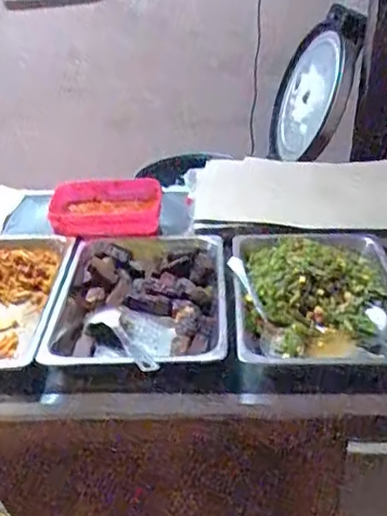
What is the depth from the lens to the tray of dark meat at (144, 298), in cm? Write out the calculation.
Edge pixels: (40, 345), (228, 345)
Actual span across the view ≈ 30.2 cm
Apparent span = 228 - 40 = 188 px
Focal length ≈ 640 px
Depth = focal length * actual span / apparent span = 640 * 30.2 / 188 = 102.8 cm
